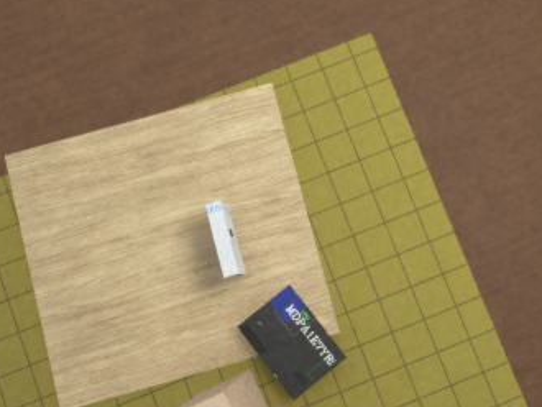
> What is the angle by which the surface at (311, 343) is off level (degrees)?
About 0 degrees.
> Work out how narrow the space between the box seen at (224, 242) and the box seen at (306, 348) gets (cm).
About 4.8 cm.
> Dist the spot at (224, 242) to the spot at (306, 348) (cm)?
About 18.0 cm.
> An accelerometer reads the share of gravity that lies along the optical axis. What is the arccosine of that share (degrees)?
About 8 degrees.
